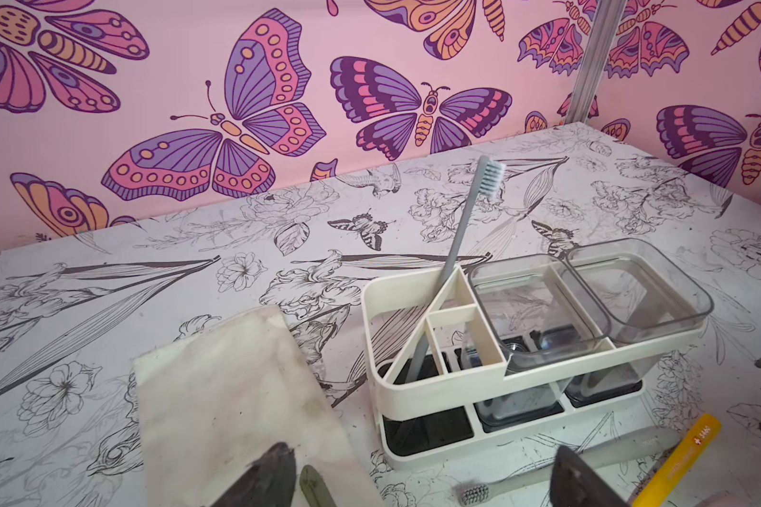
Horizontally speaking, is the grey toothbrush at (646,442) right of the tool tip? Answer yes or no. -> yes
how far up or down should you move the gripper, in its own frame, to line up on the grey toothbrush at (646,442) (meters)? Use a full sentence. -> In the tool frame, the vertical correction needed to align with the grey toothbrush at (646,442) is 0.129 meters down.
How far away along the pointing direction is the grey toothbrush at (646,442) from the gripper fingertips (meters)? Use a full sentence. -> To be level with the grey toothbrush at (646,442), the gripper must still advance 0.106 meters.
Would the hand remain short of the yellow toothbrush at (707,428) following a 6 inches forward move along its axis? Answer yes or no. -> no
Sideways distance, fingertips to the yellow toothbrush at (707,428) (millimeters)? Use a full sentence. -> Lining my fingers up with the yellow toothbrush at (707,428) takes a sideways move of 228 millimeters right.
